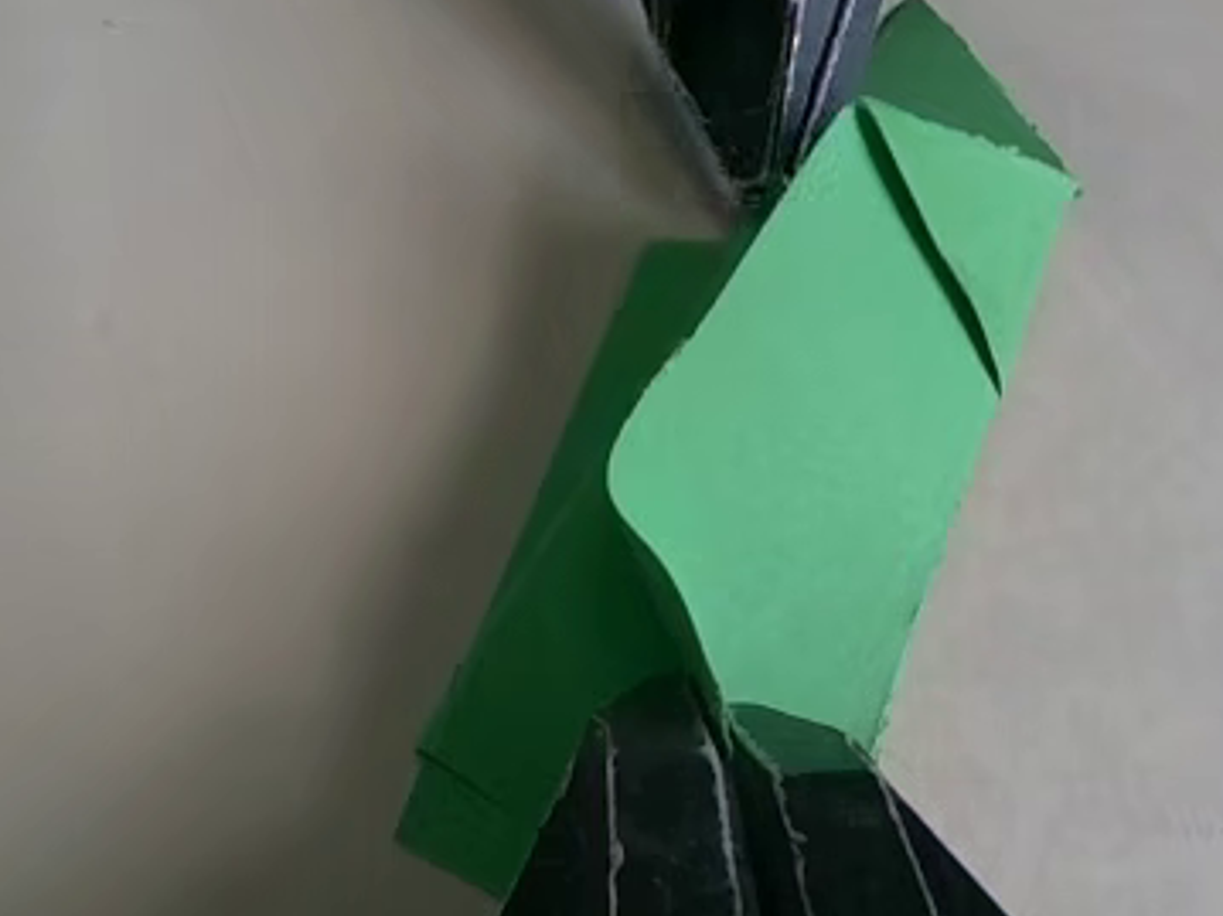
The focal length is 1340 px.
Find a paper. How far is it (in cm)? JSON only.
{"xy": [795, 444], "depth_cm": 12.0}
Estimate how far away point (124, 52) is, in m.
0.119
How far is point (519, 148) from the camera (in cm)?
13.8
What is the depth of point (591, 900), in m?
0.073
